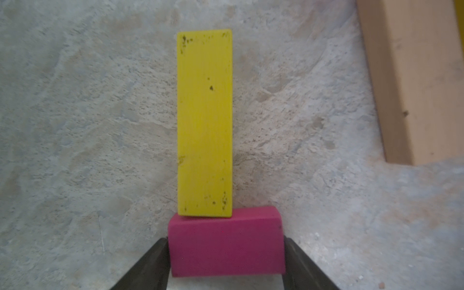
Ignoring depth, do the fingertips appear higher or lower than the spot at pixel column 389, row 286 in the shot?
higher

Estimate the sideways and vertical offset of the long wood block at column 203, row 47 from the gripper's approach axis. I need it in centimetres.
left: 1.1 centimetres; up: 9.5 centimetres

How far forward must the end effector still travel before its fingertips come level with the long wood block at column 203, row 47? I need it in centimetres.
2.9 centimetres

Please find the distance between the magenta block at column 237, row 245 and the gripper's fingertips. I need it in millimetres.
20 millimetres

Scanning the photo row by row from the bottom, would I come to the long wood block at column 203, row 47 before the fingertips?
no

